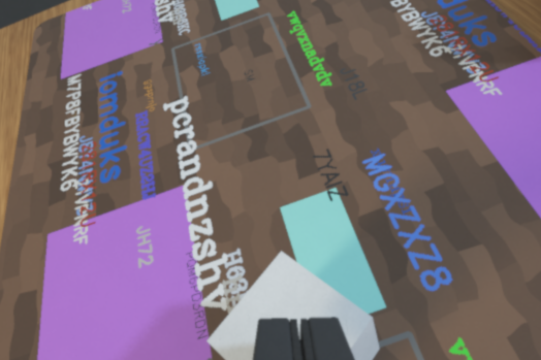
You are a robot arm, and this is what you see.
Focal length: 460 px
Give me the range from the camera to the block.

about 15.0 cm

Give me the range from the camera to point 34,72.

about 33.5 cm

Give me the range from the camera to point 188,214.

about 22.7 cm

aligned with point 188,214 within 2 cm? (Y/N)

N

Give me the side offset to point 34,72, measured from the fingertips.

left: 17.6 cm

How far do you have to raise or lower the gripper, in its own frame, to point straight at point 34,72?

up: 5.9 cm

